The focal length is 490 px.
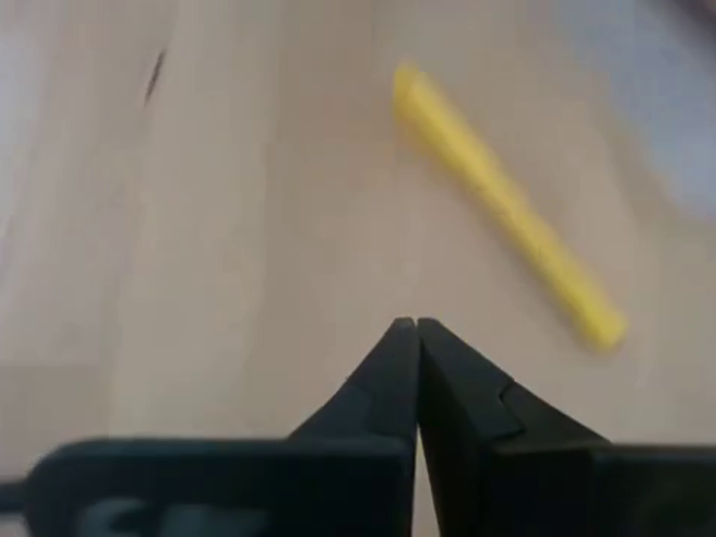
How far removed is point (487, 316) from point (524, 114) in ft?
0.305

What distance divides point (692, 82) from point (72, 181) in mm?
265

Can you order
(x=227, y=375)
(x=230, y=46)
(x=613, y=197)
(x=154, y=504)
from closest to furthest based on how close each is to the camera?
(x=154, y=504) → (x=227, y=375) → (x=613, y=197) → (x=230, y=46)

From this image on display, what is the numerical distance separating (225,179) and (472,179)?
95mm

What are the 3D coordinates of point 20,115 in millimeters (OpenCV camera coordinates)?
(-136, -62, 196)

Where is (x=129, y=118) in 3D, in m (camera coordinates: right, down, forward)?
(-0.093, -0.061, 0.197)

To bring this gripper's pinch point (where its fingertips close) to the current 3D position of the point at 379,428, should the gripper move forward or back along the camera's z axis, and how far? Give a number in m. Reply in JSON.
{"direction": "back", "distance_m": 0.048}

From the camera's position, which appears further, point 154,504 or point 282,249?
point 282,249

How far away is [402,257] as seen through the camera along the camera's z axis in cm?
17.7

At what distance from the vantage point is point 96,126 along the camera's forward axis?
0.640 feet

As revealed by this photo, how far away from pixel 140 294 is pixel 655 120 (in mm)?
218

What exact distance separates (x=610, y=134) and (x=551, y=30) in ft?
0.201

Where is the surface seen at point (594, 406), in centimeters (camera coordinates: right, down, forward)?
(7.8, 4.6, 15.8)

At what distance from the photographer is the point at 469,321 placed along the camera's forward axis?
6.61 inches

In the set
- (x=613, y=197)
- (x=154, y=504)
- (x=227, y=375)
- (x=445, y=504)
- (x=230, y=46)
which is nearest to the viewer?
(x=154, y=504)

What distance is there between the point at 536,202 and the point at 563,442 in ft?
0.476

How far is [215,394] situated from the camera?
0.514 feet

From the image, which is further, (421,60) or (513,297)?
(421,60)

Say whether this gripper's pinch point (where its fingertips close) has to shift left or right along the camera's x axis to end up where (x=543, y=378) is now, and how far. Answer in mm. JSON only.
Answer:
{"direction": "right", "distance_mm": 49}

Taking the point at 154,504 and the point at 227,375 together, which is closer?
the point at 154,504

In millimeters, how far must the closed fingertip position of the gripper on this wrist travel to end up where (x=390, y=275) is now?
67

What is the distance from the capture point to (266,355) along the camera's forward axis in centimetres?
16.2

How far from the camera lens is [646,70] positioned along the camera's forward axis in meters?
0.213

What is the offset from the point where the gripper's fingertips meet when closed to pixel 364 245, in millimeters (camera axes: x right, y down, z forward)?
(-11, -26, 69)

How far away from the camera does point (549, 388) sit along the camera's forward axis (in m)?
0.160

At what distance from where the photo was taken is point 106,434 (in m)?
0.151

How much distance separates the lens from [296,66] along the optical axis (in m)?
0.210
